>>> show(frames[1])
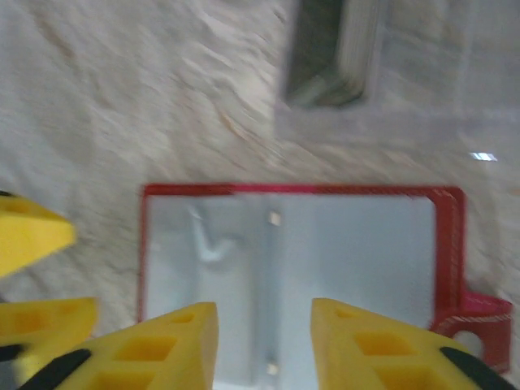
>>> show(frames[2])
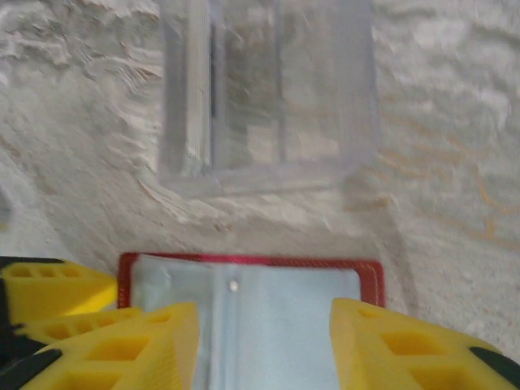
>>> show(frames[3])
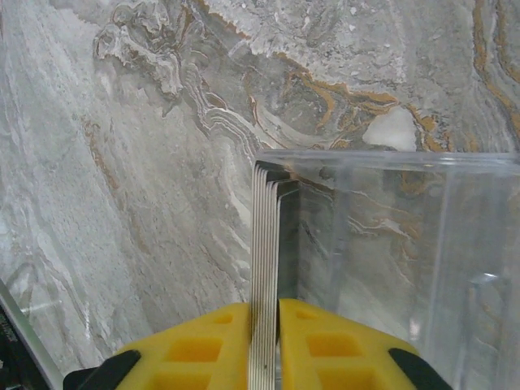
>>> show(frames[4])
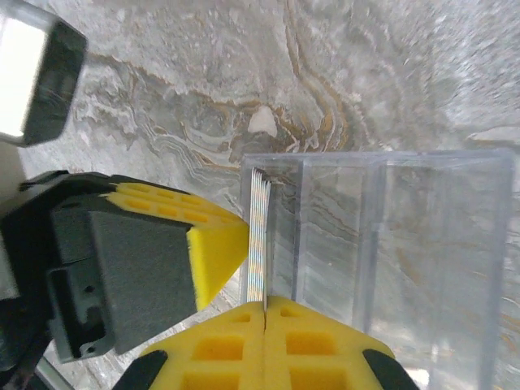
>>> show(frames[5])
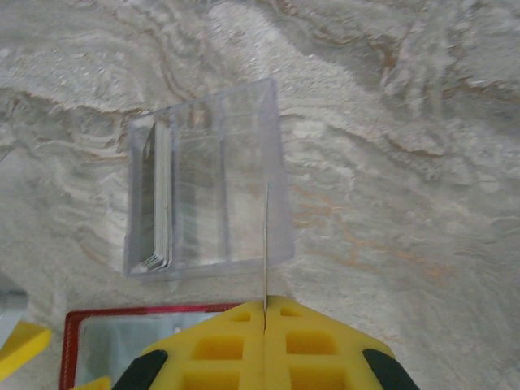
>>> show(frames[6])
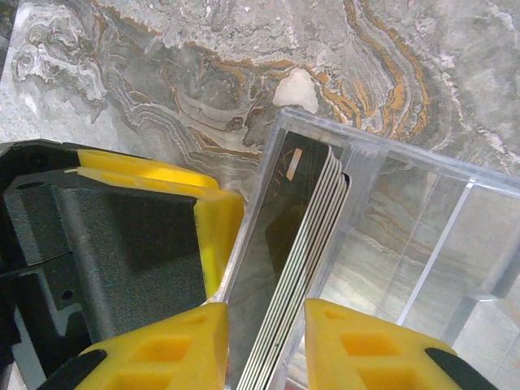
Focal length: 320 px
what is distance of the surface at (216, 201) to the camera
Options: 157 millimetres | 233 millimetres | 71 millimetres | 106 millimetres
106 millimetres
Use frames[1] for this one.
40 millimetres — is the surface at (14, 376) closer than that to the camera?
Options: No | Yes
No
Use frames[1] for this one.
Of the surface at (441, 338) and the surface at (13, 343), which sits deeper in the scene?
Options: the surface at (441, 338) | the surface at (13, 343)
the surface at (13, 343)
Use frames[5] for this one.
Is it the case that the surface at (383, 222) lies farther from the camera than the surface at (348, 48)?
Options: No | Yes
No
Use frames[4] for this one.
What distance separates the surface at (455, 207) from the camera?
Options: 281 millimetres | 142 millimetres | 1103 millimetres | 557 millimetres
142 millimetres
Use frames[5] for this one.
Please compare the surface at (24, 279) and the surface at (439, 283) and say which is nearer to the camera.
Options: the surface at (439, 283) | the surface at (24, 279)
the surface at (439, 283)
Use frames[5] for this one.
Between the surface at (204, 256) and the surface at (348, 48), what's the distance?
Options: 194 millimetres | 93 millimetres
194 millimetres
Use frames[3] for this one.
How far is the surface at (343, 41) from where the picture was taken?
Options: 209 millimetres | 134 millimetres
134 millimetres
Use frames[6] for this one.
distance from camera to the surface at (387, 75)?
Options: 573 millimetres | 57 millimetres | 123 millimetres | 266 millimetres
123 millimetres
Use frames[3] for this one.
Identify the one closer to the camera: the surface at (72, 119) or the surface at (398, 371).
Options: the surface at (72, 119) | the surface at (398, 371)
the surface at (398, 371)
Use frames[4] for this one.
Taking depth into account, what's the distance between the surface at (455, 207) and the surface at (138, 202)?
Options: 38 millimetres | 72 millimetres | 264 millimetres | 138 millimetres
138 millimetres
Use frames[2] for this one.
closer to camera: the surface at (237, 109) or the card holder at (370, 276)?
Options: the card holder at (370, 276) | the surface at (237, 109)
the card holder at (370, 276)
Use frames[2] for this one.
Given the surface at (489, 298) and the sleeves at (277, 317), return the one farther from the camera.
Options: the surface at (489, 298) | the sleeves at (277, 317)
the sleeves at (277, 317)
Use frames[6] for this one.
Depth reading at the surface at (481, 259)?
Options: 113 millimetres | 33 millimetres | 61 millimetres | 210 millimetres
113 millimetres
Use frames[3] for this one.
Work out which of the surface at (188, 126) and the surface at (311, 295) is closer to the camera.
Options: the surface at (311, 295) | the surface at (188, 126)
the surface at (311, 295)
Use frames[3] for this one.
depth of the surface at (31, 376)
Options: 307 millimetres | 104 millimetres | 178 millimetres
307 millimetres
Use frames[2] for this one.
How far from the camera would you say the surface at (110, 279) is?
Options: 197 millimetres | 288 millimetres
197 millimetres
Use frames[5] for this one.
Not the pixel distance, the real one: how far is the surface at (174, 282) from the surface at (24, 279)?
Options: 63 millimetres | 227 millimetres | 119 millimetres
119 millimetres
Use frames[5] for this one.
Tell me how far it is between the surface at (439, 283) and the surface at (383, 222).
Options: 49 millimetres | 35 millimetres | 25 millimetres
49 millimetres
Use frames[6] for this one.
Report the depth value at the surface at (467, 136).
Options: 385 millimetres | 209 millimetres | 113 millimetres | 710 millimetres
113 millimetres
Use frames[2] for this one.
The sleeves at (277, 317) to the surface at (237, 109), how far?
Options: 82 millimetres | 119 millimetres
119 millimetres
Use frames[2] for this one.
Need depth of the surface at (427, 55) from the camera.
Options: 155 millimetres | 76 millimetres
155 millimetres
